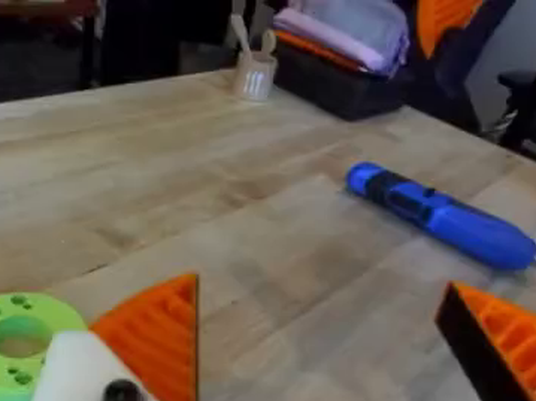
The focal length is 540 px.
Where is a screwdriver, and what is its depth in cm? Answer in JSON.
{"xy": [462, 225], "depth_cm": 56.7}
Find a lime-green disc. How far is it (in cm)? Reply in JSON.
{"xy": [2, 333], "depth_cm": 36.1}
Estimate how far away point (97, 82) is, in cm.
279.6
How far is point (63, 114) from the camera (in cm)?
67.5
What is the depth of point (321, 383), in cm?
39.6
